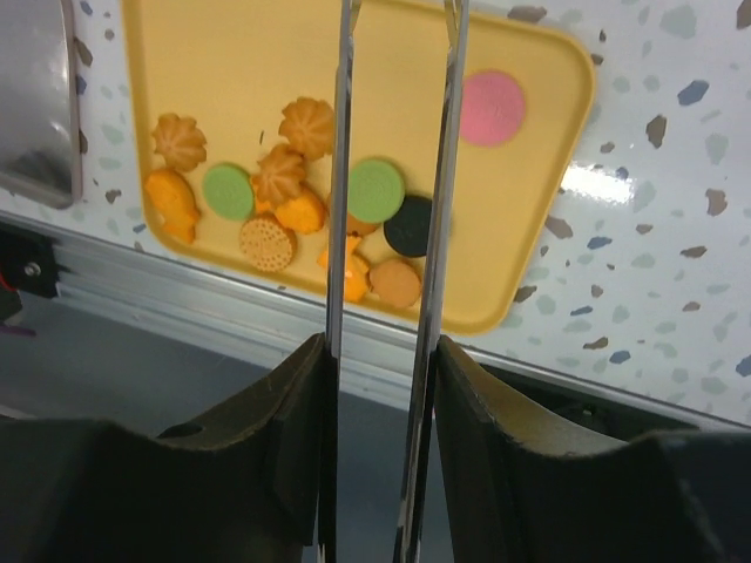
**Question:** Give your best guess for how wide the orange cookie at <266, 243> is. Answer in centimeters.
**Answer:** 4.6 centimeters.

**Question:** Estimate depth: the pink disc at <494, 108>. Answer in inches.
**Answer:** 11.3 inches.

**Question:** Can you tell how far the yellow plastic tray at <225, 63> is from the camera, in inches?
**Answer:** 12.4 inches.

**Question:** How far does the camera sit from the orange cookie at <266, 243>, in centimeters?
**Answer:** 36.7 centimeters.

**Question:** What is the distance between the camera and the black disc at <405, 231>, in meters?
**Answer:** 0.335 meters.

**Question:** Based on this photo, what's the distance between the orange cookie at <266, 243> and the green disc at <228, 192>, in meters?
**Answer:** 0.048 meters.

